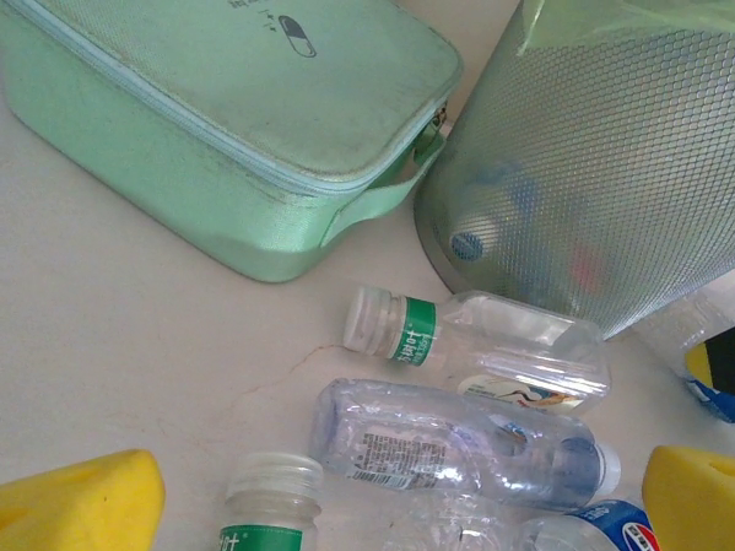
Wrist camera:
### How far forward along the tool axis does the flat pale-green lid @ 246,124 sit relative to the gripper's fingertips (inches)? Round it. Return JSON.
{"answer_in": 7}

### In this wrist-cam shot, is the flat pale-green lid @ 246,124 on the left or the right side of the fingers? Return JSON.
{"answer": "left"}

